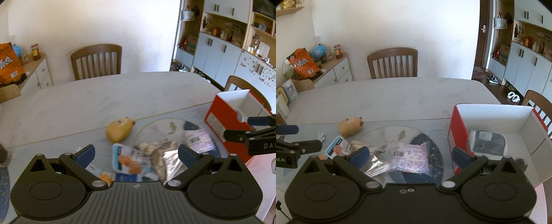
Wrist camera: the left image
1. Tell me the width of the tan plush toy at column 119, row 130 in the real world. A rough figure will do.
about 50 millimetres
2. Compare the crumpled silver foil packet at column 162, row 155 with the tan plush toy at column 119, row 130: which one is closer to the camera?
the crumpled silver foil packet
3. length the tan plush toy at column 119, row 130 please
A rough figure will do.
about 76 millimetres
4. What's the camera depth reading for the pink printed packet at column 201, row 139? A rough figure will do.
about 281 millimetres
